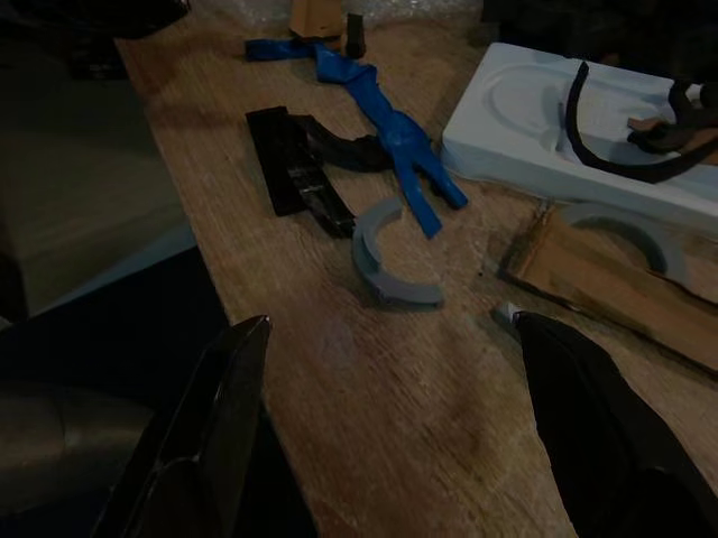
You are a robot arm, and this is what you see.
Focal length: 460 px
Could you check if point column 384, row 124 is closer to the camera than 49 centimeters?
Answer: Yep
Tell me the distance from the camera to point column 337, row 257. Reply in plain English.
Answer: The picture puts point column 337, row 257 at a depth of 22.8 centimeters.
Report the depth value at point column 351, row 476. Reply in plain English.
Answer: The camera is separated from point column 351, row 476 by 17.1 centimeters.
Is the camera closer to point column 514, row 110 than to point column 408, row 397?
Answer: Nope
